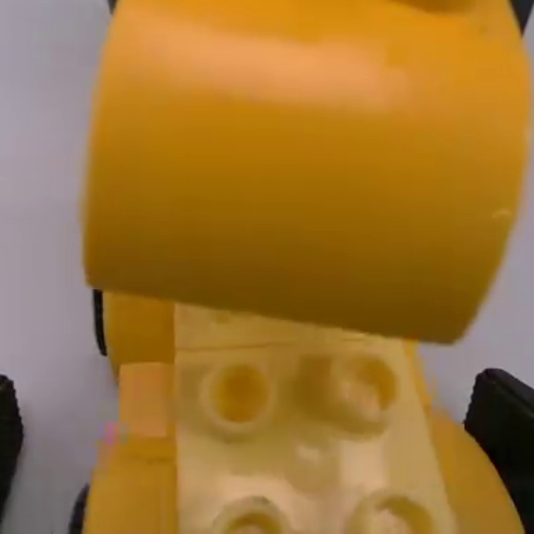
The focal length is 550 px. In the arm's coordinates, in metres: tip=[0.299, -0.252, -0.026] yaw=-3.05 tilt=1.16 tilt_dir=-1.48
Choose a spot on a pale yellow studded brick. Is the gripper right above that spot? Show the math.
Pale yellow studded brick: at (306, 465)
Going straight down, the gripper lands at: (245, 402)
Gap right in the image ≈ 0.006 m
Gap up in the image ≈ -0.018 m
Image right, in the arm's axes = (cos(yaw), sin(yaw)) = (cos(-3.05), sin(-3.05)) = (-0.996, -0.091)
Image up, in the arm's axes = (-sin(yaw), cos(yaw)) = (0.091, -0.996)
Move = gap right × image right + gap up × image up = 0.006 × (-0.996, -0.091) + (-0.018) × (0.091, -0.996) = (-0.008, 0.017) m
New position = tip + move = (0.299, -0.252) + (-0.008, 0.017) = (0.291, -0.235) m
Length of the move = √((-0.008)² + 0.017²) = 0.019 m
Lined up (within 0.02 m)? 0.019 < 0.02, so yes
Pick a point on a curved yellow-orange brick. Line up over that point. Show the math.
Curved yellow-orange brick: at (301, 173)
Going straight down, the gripper lands at: (245, 402)
Gap right in the image ≈ 0.003 m
Gap up in the image ≈ -0.008 m, after correcting for the viewing angle (in raw pixels, the point is above the landing spot)
Image right, in the arm's axes = (cos(yaw), sin(yaw)) = (cos(-3.05), sin(-3.05)) = (-0.996, -0.091)
Image up, in the arm's axes = (-sin(yaw), cos(yaw)) = (0.091, -0.996)
Move = gap right × image right + gap up × image up = 0.003 × (-0.996, -0.091) + (-0.008) × (0.091, -0.996) = (-0.004, 0.008) m
New position = tip + move = (0.299, -0.252) + (-0.004, 0.008) = (0.295, -0.244) m
Length of the move = √((-0.004)² + 0.008²) = 0.009 m
Lined up before moving (within 0.02 m)? 0.009 < 0.02, so yes
